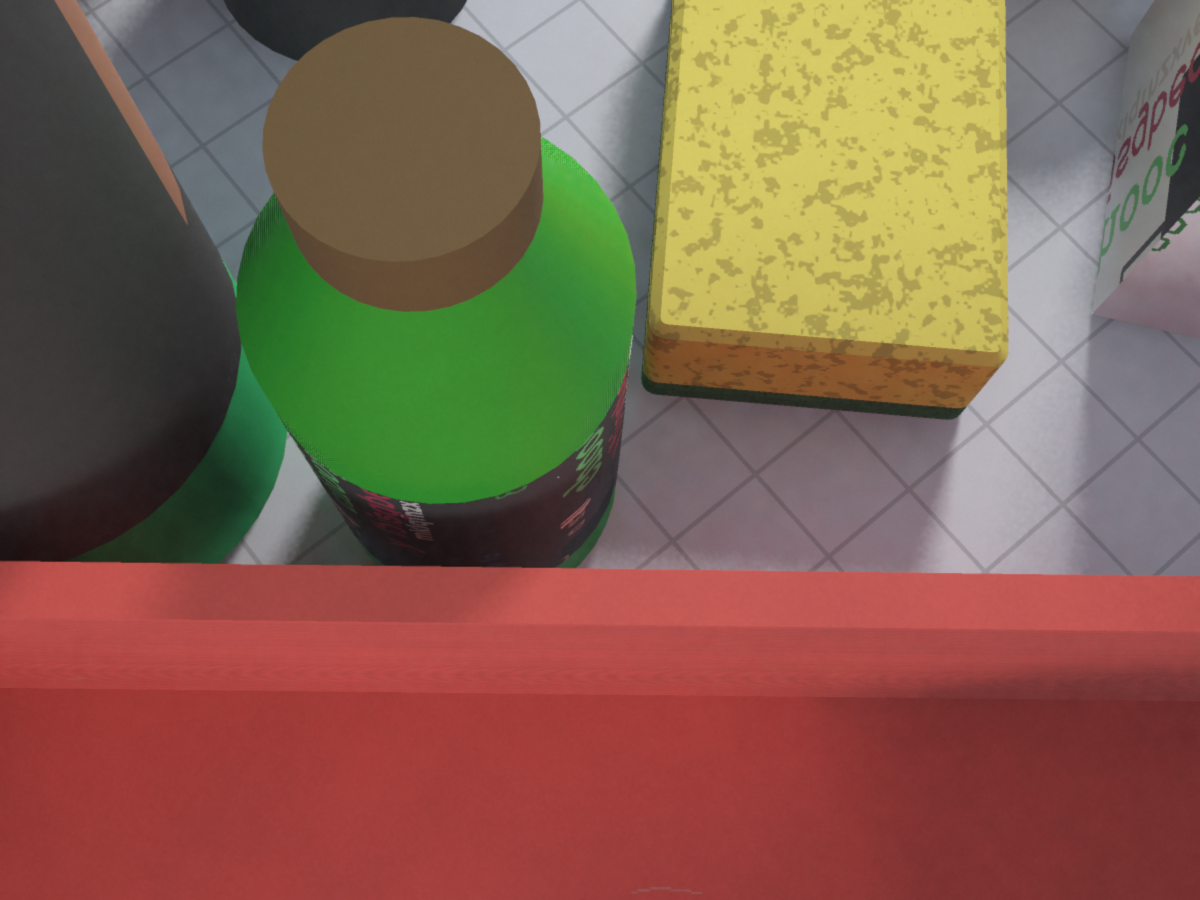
1. Estimate the distance between the camera and the spot at pixel (539, 91).
(A) 29.1 cm
(B) 12.7 cm
(C) 44.1 cm
(D) 19.3 cm
A
2. Work out how far the bottle located at (439, 302) is from the camera's viewpoint.
(A) 3.2 cm
(B) 7.0 cm
(C) 1.5 cm
(D) 15.0 cm
D
3. Of the spot at pixel (687, 815) and the spot at pixel (94, 285), is the latter farther from the camera?
(A) Yes
(B) No
B
4. 13 cm — is the spot at pixel (1129, 455) closer than that to the camera?
(A) No
(B) Yes
A
5. the spot at pixel (256, 181) or the spot at pixel (99, 58) nearer to camera
(A) the spot at pixel (99, 58)
(B) the spot at pixel (256, 181)
A
6. Between the spot at pixel (94, 285) and the bottle located at (439, 302), what's the distance?
(A) 1.6 cm
(B) 3.3 cm
(C) 4.8 cm
(D) 2.3 cm
C
7. In this photo, does the spot at pixel (25, 431) lie less than 8.4 cm from the point the shot was taken from?
(A) Yes
(B) No
B
